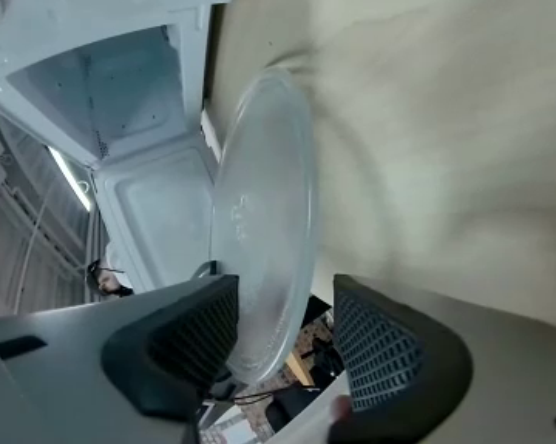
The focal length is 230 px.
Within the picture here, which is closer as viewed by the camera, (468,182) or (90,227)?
(468,182)

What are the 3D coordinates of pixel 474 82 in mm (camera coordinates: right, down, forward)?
(71, -46, 57)

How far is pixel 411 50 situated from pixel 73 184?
4.26 meters

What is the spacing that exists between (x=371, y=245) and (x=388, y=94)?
10.6 cm

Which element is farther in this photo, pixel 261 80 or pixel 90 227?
pixel 90 227

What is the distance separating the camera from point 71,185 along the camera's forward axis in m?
2.90

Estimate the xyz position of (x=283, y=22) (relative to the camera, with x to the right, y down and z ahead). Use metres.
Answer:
(0.003, -0.135, 0.121)

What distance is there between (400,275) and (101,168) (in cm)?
49.8

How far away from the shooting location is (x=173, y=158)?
0.43 metres

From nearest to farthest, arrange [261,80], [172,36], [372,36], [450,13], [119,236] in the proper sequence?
[450,13], [372,36], [261,80], [172,36], [119,236]

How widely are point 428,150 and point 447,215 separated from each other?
0.03 m

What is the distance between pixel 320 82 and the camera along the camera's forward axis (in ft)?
0.41

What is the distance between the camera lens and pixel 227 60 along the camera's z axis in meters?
0.23

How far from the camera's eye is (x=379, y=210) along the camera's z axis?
0.454ft

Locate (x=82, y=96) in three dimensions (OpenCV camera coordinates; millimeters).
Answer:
(-395, -225, 337)

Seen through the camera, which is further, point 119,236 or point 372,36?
point 119,236

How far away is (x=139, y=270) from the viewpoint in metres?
0.41

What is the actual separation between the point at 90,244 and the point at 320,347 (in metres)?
3.56

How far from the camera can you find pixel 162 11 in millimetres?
138

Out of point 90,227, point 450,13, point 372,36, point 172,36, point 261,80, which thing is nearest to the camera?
point 450,13

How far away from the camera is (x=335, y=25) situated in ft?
0.30

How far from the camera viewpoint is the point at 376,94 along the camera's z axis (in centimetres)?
9.8

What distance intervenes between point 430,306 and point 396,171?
9.4cm
